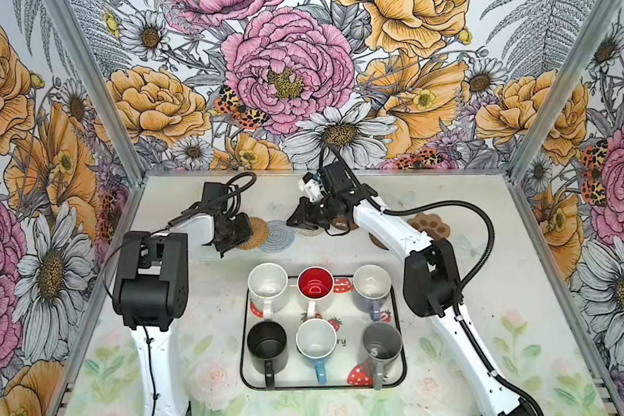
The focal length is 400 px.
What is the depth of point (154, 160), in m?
1.26
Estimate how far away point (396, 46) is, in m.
0.98
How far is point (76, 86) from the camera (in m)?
0.97
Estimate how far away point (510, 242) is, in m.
1.09
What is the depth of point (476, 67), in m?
1.02
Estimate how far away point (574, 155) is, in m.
1.02
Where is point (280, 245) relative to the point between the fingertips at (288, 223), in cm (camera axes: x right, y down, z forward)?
-2.2, 5.9, 1.2
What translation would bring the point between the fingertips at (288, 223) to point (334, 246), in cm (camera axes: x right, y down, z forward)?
12.3, 6.3, 1.6
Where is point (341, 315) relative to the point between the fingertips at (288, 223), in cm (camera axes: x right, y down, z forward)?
13.1, 21.3, -12.3
